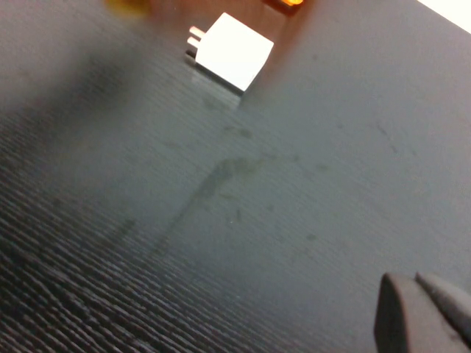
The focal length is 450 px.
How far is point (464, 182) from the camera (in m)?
0.437
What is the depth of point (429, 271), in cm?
37.9
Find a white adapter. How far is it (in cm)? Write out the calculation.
Location: (231, 51)
Opposite edges: (193, 26), (260, 68)
Size in the image = sqrt((260 - 193)^2 + (68 - 26)^2) = 79 px
Real size ≈ 7.1 cm
Distance from the camera = focal length * real size / size in the image = 450 * 7.1 / 79 = 40.4 cm
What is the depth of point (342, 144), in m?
0.417
